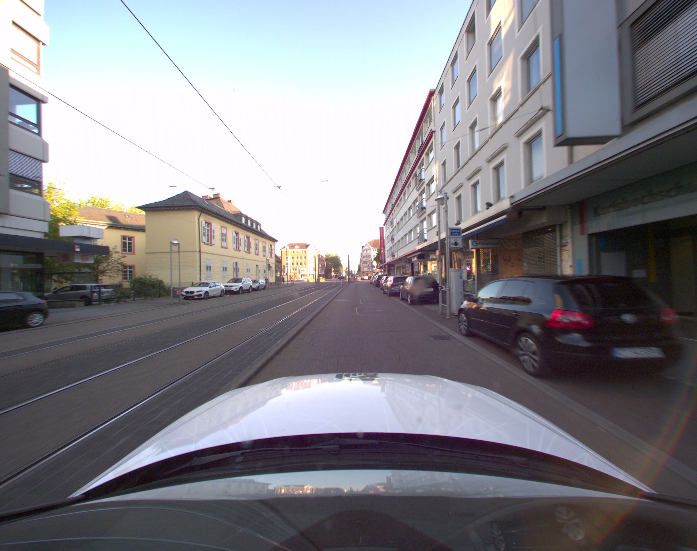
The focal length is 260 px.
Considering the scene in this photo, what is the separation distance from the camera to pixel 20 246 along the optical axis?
38.0 feet

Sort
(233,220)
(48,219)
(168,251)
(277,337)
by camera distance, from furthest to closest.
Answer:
(233,220)
(168,251)
(48,219)
(277,337)

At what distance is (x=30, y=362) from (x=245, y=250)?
116ft

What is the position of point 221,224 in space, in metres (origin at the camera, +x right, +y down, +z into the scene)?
(-16.12, -5.91, 31.80)

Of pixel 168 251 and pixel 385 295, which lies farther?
pixel 168 251

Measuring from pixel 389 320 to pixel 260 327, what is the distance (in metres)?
4.15

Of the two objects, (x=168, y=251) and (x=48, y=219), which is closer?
(x=48, y=219)

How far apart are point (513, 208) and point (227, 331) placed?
921 centimetres

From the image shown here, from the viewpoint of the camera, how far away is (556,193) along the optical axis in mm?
6826

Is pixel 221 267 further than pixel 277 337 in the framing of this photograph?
Yes

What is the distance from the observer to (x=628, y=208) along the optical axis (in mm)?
6237

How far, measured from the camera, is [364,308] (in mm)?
12313

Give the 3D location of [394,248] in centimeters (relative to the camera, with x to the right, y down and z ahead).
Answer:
(752, -457, 4779)

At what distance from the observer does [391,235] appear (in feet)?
158

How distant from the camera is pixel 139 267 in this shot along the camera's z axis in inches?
1465

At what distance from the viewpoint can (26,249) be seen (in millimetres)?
12225

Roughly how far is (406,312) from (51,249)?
56.2 ft

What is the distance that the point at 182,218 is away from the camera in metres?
26.8

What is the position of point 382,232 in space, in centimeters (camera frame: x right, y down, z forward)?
(658, -949, 5973)

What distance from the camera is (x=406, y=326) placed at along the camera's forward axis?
25.6ft

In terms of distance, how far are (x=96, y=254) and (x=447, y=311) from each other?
62.8ft

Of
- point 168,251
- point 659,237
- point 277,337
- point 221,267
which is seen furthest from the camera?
point 221,267

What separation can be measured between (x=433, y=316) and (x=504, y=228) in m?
4.66
